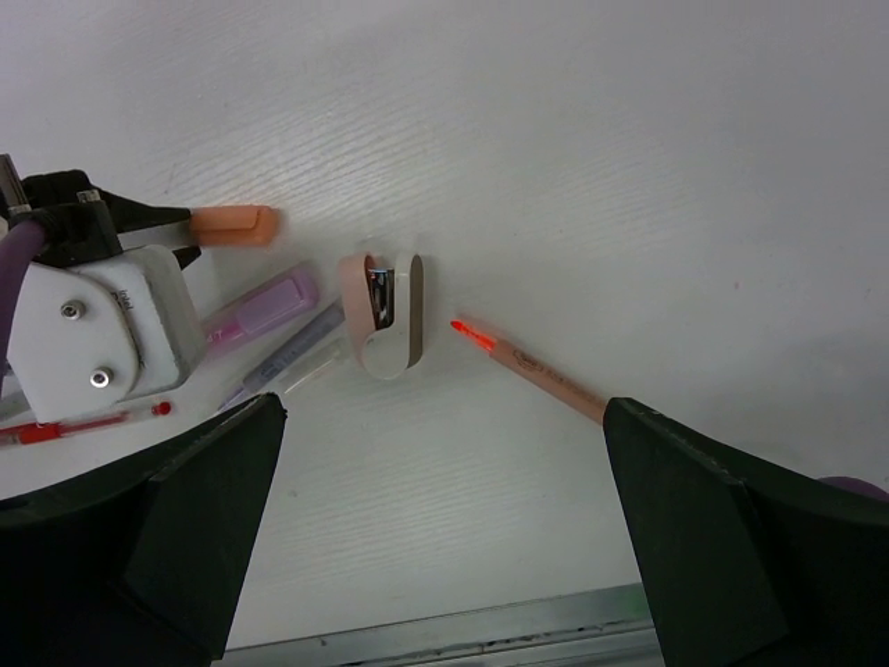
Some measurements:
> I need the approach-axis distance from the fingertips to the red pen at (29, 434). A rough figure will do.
99 millimetres.
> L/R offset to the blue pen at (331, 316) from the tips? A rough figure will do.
Left by 60 millimetres.
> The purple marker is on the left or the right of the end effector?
Left.
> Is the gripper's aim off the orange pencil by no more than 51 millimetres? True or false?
False.
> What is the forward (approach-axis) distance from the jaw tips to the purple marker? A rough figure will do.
126 millimetres.
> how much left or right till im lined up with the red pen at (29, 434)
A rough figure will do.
Left by 271 millimetres.
